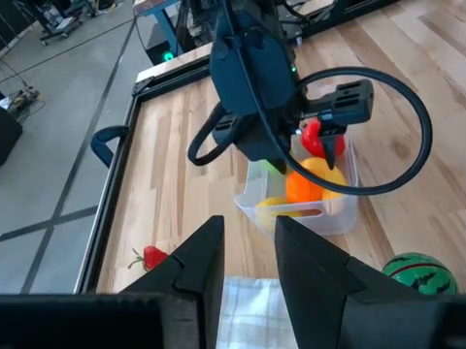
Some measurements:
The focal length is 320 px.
**If the red toy strawberry @ <149, 255> switched sides relative to the gripper, would it end up on the camera's left?**
No.

**If the image centre were the origin and the x-axis pointed left, would the red fruit @ <309, 139>'s x value be negative or positive?**
Negative.

**Which vertical line of a 3x3 composition grid lies farther from the red fruit @ <309, 139>: left or right?**
Left.

